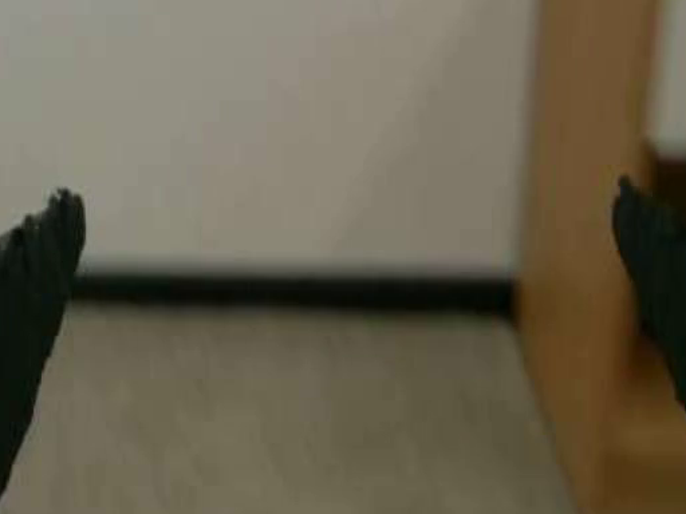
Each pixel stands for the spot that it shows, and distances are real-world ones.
Query: How far would I have to move to get from pixel (576,163) to pixel (469,121) in a straight line? Answer in a sentence.
Result: The vector from pixel (576,163) to pixel (469,121) has a length of 21.4 cm.
Query: From where this photo was taken, how far away is pixel (188,4)? Answer in a sentence.
Result: From the lens, pixel (188,4) is about 80.3 cm away.
Query: What's the camera's distance to pixel (469,121)? Answer in a sentence.
Result: The distance between the lens and pixel (469,121) is 84.3 cm.
